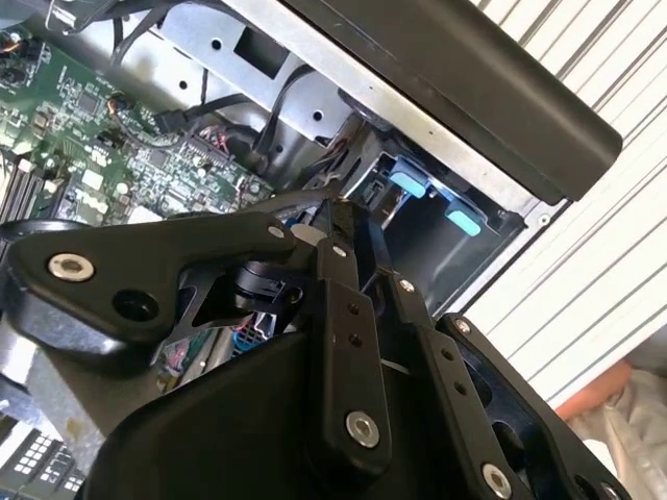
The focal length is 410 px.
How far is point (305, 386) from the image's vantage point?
0.076 m

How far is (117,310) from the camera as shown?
0.220ft

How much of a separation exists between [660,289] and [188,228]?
0.445 m

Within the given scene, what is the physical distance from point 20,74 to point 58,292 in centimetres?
31.1

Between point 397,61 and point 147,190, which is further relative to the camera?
point 147,190

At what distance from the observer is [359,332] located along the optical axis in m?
0.085

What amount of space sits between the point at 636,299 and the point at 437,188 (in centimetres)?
31.9

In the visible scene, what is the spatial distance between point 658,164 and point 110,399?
0.409m

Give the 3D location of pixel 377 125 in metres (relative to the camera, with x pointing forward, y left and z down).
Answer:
(0.185, -0.020, -0.055)

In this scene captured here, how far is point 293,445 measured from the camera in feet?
0.212

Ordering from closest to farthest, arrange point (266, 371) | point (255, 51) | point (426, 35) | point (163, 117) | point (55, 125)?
point (266, 371), point (426, 35), point (255, 51), point (163, 117), point (55, 125)

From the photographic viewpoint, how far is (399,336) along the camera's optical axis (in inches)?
4.07

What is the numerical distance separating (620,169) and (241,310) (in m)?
0.353

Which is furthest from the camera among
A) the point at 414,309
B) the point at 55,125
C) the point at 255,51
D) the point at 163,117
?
the point at 55,125

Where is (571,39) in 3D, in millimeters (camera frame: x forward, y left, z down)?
(293, -172, -151)

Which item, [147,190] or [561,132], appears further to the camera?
[147,190]

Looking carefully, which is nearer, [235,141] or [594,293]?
[235,141]

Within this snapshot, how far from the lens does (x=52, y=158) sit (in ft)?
1.008

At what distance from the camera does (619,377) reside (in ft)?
2.268

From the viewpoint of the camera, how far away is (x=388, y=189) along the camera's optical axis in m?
0.185

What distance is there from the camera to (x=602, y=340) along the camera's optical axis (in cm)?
40.8

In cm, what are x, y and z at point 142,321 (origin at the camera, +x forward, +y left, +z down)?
(7.0, 3.3, 1.2)

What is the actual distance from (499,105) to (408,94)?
0.110ft
